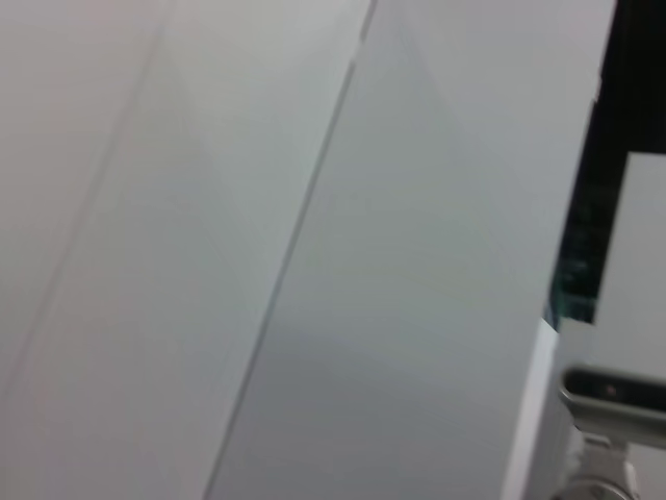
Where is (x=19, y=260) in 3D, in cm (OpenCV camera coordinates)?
(-28.1, 0.7, 58.7)

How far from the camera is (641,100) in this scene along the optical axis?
4073 mm

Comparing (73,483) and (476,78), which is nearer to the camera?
(73,483)

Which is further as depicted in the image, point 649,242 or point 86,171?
point 649,242

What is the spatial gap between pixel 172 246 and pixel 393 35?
1.869 ft

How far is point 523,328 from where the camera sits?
2.911 ft

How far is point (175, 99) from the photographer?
28.84 inches

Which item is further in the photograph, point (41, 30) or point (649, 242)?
point (649, 242)

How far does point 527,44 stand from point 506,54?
3.6cm

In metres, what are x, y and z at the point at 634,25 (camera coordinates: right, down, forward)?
(1.731, -1.282, 3.593)

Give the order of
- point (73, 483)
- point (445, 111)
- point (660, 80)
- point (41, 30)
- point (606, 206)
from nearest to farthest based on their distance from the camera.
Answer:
point (41, 30)
point (73, 483)
point (445, 111)
point (660, 80)
point (606, 206)

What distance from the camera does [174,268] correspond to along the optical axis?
77.3 cm

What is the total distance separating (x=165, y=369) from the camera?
2.582ft

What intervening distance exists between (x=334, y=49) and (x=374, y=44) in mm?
97

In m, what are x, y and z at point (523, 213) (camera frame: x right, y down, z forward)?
(0.292, -0.060, 0.941)

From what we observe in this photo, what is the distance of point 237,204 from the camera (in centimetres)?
86.5

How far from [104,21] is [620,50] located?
3.899 meters

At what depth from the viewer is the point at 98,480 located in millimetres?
716

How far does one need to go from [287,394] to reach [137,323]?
10.94 inches

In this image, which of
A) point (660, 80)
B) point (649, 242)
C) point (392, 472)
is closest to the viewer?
point (392, 472)

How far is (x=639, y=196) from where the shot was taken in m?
1.532

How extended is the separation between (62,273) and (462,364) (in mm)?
535

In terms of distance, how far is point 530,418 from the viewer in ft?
9.550
